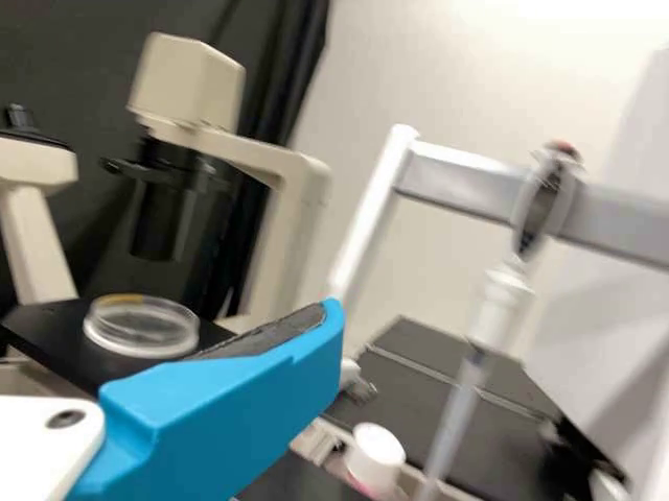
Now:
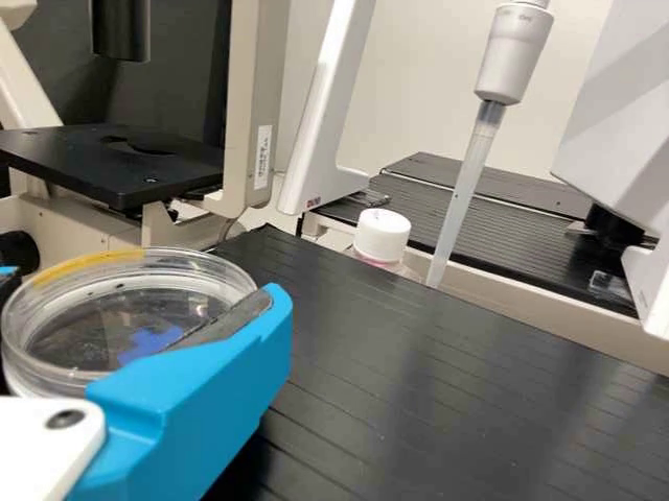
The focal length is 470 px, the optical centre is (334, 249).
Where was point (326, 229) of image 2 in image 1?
[319, 431]
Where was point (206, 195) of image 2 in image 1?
hidden
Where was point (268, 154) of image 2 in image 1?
hidden
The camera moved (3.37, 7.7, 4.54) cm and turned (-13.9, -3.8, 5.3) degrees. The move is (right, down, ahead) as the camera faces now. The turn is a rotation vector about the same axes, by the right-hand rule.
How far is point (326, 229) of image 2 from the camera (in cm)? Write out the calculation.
Match in image 1: (319, 431)
Lens distortion: small
Without the rotation = (319, 431) rotated by (13.9, 3.8, -5.3) degrees = (361, 308)
Disparity in y = 308 - 229 = 79 px
Pixels from centre = 308 - 249 = 59 px
Depth = (focal length × move down - pixels from centre × move ahead) / disparity = (470 × 7.7 - 59 × 4.54) / 79 = (3619 - 267.86) / 79 = 3351.14 / 79 = 42.4 cm
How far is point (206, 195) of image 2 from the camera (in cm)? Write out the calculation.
Match in image 1: hidden, so can't triangulate
Depth by eye ≈ 37.3 cm
